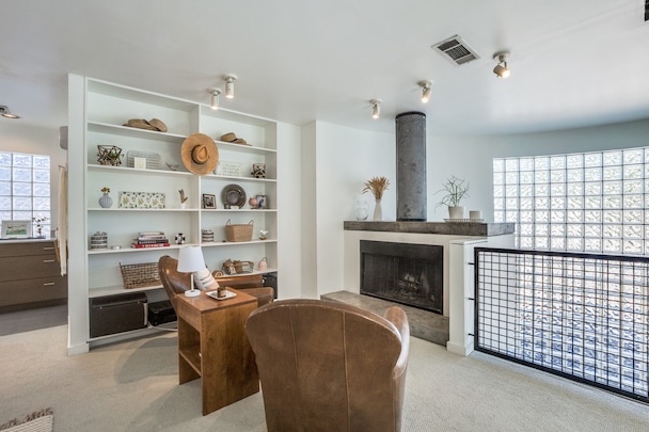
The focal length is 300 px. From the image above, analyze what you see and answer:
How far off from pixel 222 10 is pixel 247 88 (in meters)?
1.21

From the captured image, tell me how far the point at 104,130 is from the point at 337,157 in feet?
9.51

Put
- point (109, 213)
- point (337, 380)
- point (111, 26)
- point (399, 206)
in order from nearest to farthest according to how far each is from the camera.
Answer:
point (337, 380) < point (111, 26) < point (109, 213) < point (399, 206)

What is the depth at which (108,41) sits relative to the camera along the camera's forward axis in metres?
2.28

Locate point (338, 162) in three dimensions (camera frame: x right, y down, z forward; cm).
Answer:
(21, -80, 455)

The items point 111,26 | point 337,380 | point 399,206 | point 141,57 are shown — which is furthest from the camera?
point 399,206

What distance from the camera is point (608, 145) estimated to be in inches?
179

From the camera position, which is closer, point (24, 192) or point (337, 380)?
point (337, 380)

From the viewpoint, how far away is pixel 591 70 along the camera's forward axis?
2.86 m

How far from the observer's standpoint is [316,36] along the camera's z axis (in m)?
2.27

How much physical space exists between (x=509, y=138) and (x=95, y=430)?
632 centimetres

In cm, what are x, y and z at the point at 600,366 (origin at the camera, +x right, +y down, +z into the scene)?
(213, 116, 235)

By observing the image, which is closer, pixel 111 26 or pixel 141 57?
pixel 111 26

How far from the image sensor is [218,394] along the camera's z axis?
76.0 inches

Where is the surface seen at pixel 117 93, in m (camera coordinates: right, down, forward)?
(-2.21, -1.31, 3.19)

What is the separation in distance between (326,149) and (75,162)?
291 cm

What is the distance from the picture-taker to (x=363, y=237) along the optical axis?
4.31 meters

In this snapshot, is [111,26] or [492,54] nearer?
[111,26]

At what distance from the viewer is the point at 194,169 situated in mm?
3476

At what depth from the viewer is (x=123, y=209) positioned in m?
3.09

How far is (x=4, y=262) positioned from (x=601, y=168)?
8.53m

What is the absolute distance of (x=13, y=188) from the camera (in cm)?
440

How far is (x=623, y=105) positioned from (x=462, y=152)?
2101 mm
